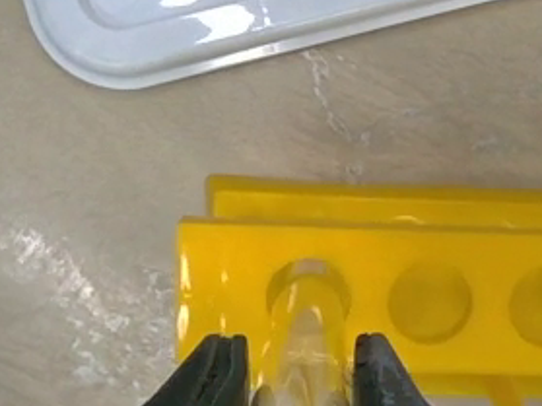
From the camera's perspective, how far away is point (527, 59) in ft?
0.958

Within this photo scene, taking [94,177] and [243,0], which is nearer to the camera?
[243,0]

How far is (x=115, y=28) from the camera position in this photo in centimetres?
28.7

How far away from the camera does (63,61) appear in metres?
0.291

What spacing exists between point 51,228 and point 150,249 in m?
0.037

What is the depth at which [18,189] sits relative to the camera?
0.311 m

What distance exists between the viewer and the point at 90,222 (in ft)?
1.020

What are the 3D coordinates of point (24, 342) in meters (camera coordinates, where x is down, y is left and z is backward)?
(0.052, 0.091, -0.319)

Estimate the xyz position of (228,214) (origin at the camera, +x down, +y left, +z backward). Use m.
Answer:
(0.004, 0.013, -0.266)

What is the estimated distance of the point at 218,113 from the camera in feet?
0.990

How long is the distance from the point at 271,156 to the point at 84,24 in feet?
0.254

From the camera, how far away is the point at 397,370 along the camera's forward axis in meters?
0.119

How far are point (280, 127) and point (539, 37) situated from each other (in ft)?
0.320

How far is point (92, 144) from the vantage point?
1.006 ft

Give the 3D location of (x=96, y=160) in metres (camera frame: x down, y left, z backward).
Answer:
(-0.015, 0.062, -0.307)

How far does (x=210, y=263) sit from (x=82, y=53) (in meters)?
0.106

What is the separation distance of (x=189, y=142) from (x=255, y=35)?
0.047 meters

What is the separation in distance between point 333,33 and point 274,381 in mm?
176

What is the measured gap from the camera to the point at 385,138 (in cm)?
29.9

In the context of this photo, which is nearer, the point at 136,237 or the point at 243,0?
the point at 243,0
